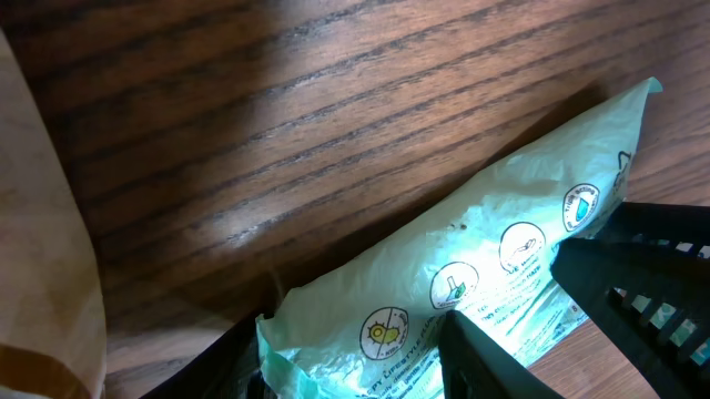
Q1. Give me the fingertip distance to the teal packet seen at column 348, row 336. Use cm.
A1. Around 1.7 cm

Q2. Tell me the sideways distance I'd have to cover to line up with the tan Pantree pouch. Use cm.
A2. Left 5.4 cm

